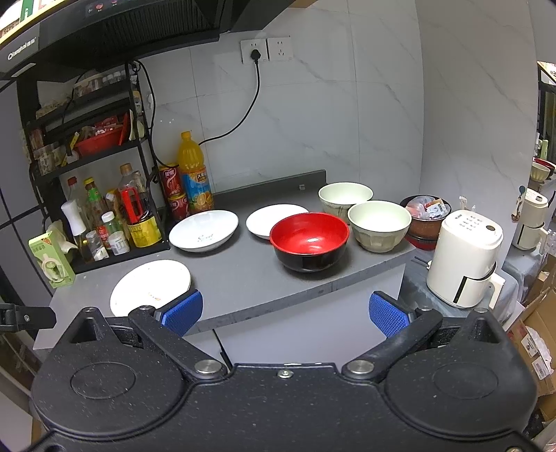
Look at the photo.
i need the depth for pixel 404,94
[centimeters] 91.6 centimeters
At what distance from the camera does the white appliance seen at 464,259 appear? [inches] 23.1 inches
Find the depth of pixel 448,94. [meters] 0.819 meters
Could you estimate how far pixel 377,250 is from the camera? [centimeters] 55.4 centimeters
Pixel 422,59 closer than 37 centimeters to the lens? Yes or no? No
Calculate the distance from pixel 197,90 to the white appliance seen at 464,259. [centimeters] 92.2 centimeters
